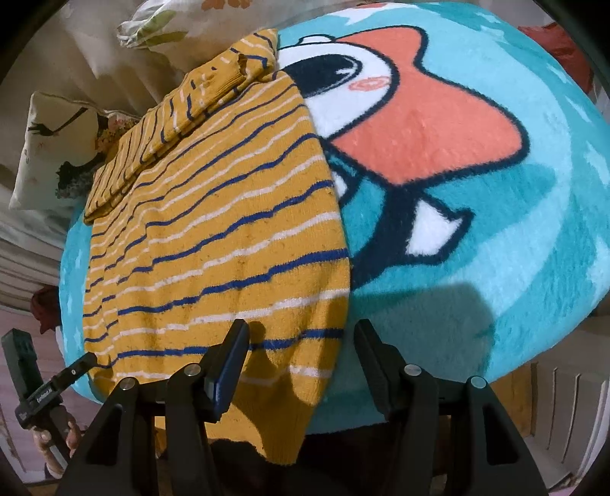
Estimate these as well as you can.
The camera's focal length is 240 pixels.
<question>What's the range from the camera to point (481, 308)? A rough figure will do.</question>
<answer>10 centimetres</answer>
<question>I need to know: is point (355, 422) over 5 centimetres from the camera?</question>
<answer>Yep</answer>
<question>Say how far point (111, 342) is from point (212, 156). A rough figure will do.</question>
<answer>23 centimetres</answer>
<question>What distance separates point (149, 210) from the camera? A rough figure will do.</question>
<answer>19 centimetres</answer>
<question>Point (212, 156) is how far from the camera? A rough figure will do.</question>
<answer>19 centimetres</answer>
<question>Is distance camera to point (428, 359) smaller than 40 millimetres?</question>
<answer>Nope</answer>
